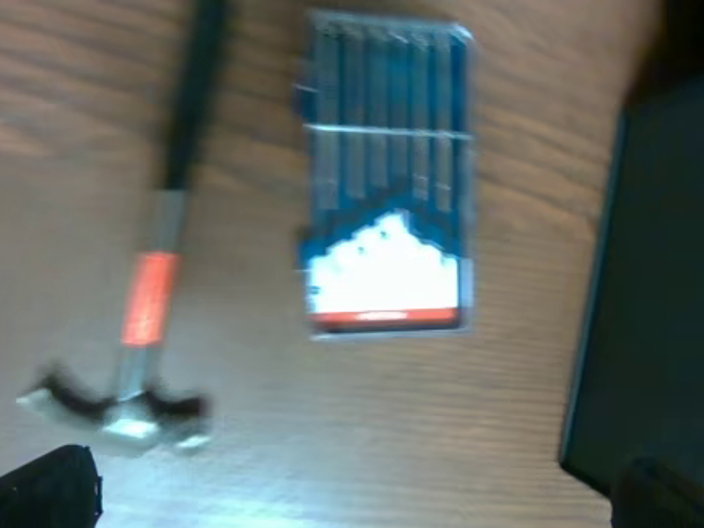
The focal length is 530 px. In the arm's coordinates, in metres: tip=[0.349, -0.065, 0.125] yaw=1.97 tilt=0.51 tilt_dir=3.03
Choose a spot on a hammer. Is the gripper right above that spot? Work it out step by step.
Hammer: pixel (139, 416)
Going straight down, the gripper lands at: (272, 366)
Offset right in the picture ≈ -0.053 m
Offset up in the picture ≈ -0.017 m
Picture right, in the arm's axes = (cos(yaw), sin(yaw)) = (cos(1.97), sin(1.97)) = (-0.389, 0.921)
Picture up, in the arm's axes = (-sin(yaw), cos(yaw)) = (-0.921, -0.389)
Move = offset right * picture right + offset up * picture up = -0.053 * (-0.389, 0.921) + (-0.017) * (-0.921, -0.389) = (0.036, -0.042) m
Target = tip + move = (0.349, -0.065) + (0.036, -0.042) = (0.385, -0.107) m
Length of the move = sqrt(0.036^2 + (-0.042)^2) = 0.055 m
Lined up (within 0.02 m)? 0.055 >= 0.02, so no
